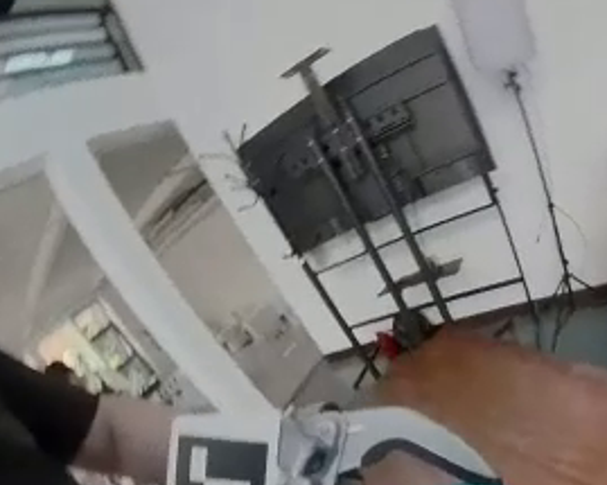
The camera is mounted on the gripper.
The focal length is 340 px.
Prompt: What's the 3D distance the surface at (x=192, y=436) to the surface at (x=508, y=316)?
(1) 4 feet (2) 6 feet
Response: (2)

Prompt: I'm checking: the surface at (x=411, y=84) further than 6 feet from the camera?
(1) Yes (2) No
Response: (2)

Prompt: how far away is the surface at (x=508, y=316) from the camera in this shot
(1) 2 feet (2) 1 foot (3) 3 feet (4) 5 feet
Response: (4)

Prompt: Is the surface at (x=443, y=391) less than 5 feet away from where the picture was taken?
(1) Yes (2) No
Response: (1)

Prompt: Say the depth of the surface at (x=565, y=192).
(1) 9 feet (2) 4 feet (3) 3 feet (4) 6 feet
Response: (2)

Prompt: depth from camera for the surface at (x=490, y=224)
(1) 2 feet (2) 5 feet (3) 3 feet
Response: (2)

